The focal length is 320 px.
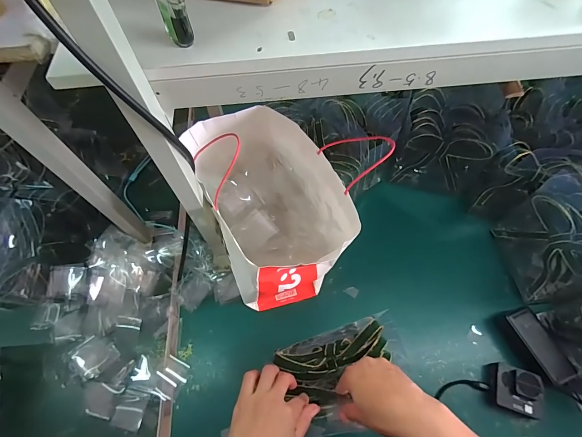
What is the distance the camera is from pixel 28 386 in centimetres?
63.7

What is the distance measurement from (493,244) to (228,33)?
704mm

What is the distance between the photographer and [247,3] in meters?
0.374

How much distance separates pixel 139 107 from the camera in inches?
12.95

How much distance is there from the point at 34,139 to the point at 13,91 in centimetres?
6.4

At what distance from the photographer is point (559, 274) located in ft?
2.150

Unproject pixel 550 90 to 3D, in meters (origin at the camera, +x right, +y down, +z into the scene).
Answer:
(0.581, -0.287, 0.711)

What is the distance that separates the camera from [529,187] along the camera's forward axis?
722mm

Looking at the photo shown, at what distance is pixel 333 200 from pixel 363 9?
12.70 inches

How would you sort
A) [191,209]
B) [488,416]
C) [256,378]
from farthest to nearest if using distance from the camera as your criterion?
[488,416]
[191,209]
[256,378]

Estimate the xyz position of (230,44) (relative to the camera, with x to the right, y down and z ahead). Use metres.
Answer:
(-0.067, -0.191, 0.345)

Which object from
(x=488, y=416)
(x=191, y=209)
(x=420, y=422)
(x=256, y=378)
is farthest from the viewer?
(x=488, y=416)

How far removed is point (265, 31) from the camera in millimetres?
353

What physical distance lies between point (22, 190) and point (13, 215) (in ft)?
0.205

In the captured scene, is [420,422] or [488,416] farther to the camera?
[488,416]

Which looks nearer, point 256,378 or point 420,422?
point 420,422

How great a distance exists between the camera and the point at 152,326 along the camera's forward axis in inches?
26.26

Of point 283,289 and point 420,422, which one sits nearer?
point 420,422

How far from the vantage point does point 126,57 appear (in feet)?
0.965

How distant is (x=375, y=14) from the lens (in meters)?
0.367

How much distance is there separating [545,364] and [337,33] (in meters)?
0.661

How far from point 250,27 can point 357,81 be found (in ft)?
0.447

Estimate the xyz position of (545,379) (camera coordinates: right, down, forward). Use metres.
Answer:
(0.456, 0.288, 0.579)
